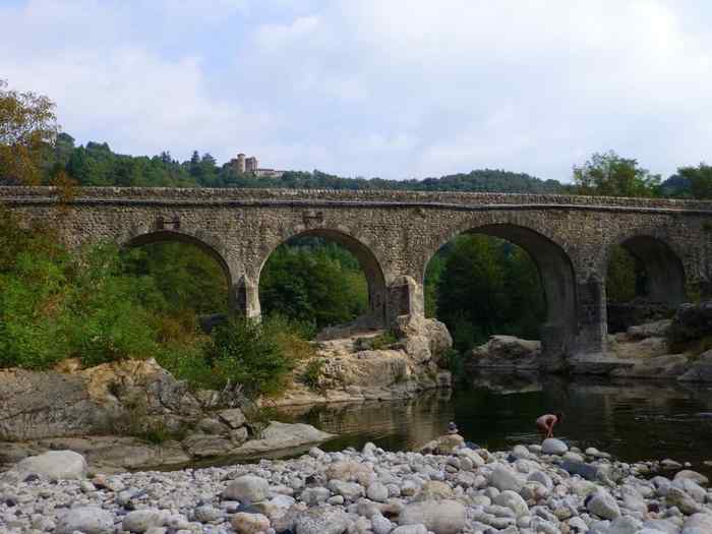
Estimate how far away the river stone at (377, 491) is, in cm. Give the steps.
Endpoints: (366, 491), (388, 491)
Physical span ≈ 25.8 cm
Span in pixels = 388 − 366 = 22 px
Focal length ≈ 780 px
Depth = focal length × physical span / span in pixels = 780 × 25.8 / 22 = 914.7 cm
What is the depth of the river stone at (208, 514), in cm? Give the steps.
Endpoints: (193, 515), (222, 511)
Physical span ≈ 31.4 cm
Span in pixels = √((222 − 193)² + (515 − 511)²) = 29 px
Depth = focal length × physical span / span in pixels = 780 × 31.4 / 29 = 844.6 cm
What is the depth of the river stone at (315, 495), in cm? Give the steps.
Endpoints: (300, 498), (330, 493)
Physical span ≈ 34.4 cm
Span in pixels = √((330 − 300)² + (498 − 493)²) = 30 px
Depth = focal length × physical span / span in pixels = 780 × 34.4 / 30 = 894.4 cm
